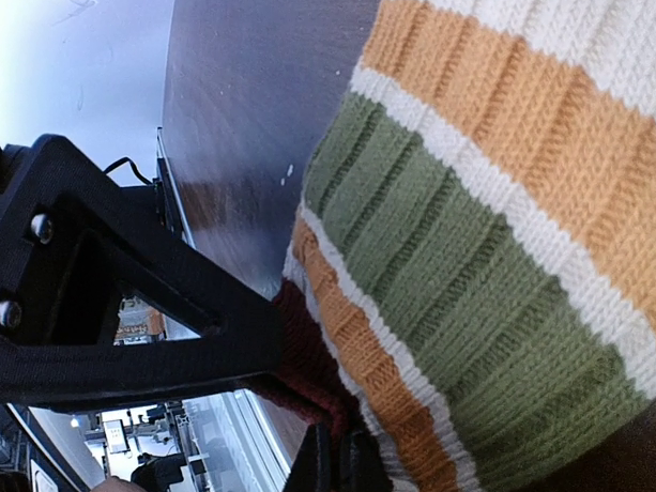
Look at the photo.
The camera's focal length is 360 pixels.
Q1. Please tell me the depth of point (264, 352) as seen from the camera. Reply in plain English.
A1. It's 80 millimeters away.

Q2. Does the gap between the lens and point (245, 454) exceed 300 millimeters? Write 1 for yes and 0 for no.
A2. 0

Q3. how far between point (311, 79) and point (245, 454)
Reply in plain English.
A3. Roughly 231 millimeters.

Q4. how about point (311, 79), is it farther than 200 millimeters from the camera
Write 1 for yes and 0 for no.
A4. 0

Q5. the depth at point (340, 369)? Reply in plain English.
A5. Roughly 85 millimeters.

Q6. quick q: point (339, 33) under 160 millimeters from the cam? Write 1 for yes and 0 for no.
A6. 1

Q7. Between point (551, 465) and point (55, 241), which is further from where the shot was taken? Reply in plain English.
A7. Point (55, 241) is deeper.

